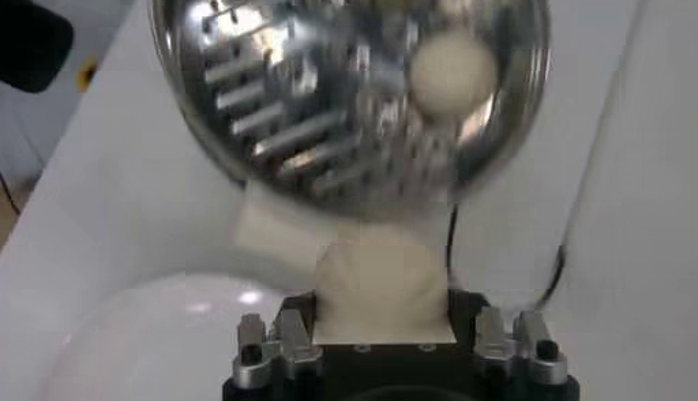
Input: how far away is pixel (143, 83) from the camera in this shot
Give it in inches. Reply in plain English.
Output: Depth: 19.5 inches.
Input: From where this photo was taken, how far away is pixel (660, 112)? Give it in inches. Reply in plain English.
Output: I'd estimate 24.4 inches.
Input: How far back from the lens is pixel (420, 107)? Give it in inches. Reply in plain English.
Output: 15.2 inches, roughly.
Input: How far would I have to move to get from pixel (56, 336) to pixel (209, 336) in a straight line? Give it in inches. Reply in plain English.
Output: They're about 5.9 inches apart.
